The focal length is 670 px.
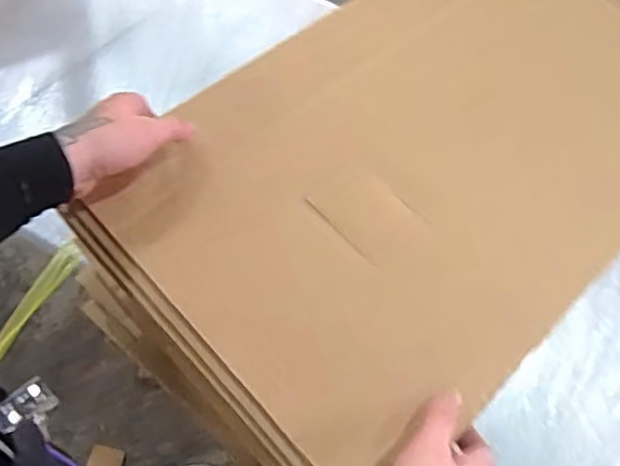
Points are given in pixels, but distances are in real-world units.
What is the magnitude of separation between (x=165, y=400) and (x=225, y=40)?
807 millimetres

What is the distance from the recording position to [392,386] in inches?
19.51

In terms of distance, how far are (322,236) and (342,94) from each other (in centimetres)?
15.5

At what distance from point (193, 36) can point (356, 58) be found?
375 millimetres

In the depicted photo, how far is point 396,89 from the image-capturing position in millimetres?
638

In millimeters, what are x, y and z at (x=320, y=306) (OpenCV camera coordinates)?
(8, 56, 523)

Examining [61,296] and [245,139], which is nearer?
[245,139]

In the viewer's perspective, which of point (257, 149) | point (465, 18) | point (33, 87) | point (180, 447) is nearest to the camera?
point (257, 149)

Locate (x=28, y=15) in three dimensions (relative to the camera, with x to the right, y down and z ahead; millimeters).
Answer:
(-405, -313, 944)

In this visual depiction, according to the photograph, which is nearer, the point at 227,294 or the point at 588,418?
the point at 227,294

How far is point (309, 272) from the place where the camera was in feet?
1.75

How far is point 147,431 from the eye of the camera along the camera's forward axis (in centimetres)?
139.6

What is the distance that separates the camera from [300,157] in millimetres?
574

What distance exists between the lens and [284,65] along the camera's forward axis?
0.63m

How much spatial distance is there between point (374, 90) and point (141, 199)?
24.5 cm

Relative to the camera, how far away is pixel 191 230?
53.1cm

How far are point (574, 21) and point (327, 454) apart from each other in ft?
1.72

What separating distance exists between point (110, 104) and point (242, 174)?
0.12 m

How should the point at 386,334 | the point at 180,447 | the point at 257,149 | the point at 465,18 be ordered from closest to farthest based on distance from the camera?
the point at 386,334
the point at 257,149
the point at 465,18
the point at 180,447

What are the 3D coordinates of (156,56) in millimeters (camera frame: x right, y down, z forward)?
(-215, -248, 926)

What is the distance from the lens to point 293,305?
1.716 feet

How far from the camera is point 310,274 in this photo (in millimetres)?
533

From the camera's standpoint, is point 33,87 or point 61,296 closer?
point 33,87
